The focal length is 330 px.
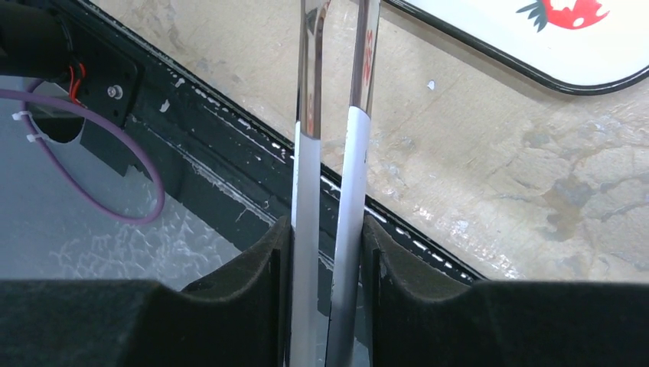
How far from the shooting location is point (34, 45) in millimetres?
285

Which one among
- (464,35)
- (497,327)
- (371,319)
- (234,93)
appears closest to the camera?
(497,327)

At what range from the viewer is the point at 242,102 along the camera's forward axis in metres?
0.289

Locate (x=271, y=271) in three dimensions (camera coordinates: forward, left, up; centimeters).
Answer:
(9.5, 1.7, -2.4)

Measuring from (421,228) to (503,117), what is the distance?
0.334ft

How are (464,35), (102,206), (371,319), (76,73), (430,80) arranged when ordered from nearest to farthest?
(371,319) → (464,35) → (430,80) → (76,73) → (102,206)

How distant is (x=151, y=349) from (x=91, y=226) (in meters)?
0.425

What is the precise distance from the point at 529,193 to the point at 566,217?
30 mm

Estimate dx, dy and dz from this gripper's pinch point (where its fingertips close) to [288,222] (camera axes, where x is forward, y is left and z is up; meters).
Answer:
(-0.014, 0.016, 0.002)

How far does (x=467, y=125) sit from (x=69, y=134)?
40.0 cm

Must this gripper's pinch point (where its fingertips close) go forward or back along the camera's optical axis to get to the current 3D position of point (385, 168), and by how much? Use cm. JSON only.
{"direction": "forward", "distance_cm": 11.4}

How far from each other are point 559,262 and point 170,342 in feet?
0.900

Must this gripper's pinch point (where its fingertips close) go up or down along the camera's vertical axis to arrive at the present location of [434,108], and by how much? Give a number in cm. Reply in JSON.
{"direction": "up", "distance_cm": 7.4}

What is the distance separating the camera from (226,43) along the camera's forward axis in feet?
0.920

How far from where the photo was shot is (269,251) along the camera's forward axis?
101 mm

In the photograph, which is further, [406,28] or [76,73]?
[76,73]

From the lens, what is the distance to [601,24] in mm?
196

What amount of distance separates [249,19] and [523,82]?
214 millimetres

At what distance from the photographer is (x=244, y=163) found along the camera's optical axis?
297mm

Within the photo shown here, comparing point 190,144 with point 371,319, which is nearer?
point 371,319

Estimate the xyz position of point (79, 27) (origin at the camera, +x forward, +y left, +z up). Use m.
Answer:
(0.310, 0.239, 0.153)

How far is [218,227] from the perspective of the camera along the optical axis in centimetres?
31.9

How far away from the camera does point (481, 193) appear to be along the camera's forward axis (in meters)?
0.245

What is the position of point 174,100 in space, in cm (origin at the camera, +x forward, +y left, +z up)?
(30.7, 14.6, 8.2)

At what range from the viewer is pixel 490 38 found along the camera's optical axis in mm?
215

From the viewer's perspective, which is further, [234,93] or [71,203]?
[71,203]

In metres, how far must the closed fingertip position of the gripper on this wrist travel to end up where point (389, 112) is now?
0.134
